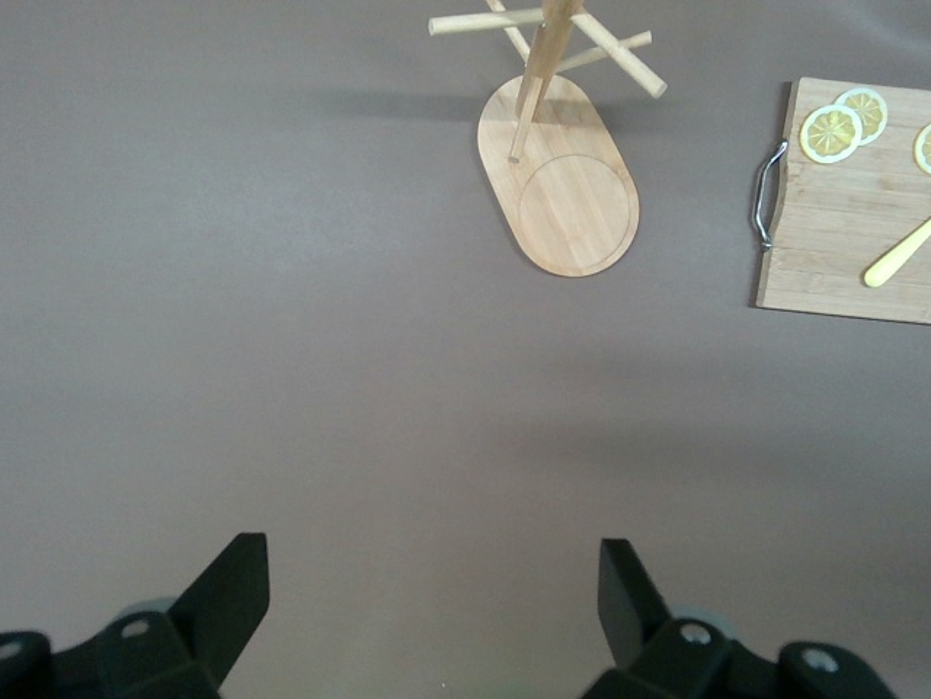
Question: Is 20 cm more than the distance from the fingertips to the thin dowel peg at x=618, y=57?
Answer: No.

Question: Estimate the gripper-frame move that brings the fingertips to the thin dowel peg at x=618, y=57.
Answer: Right by 10.0 cm, then up by 22.5 cm, then forward by 19.3 cm.

